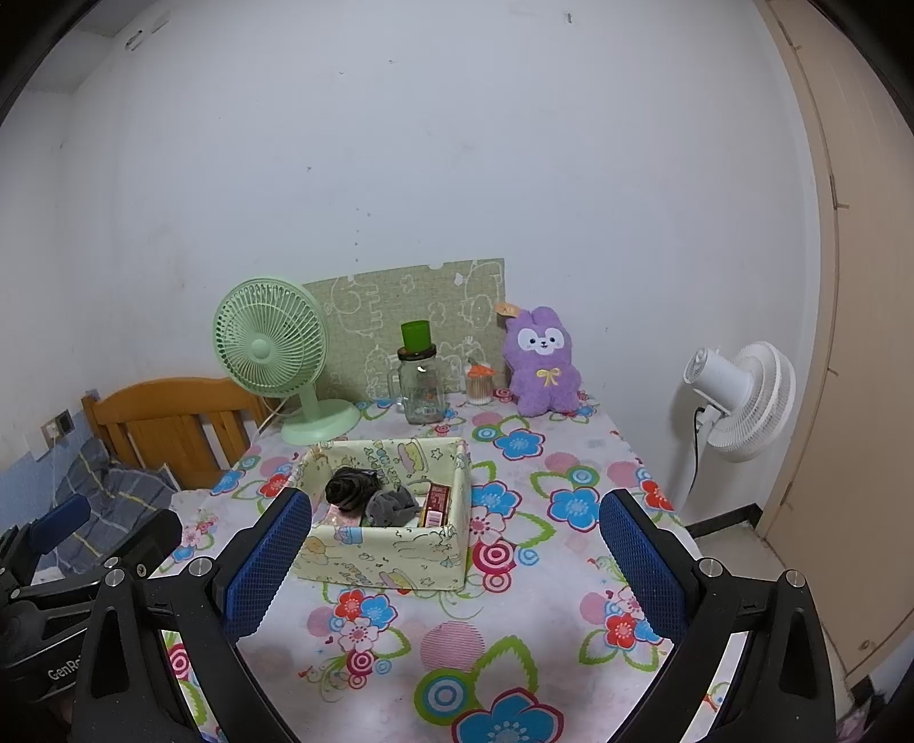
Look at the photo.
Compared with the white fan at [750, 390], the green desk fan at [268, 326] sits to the left in the photo.
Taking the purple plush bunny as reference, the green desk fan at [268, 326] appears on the left side in the photo.
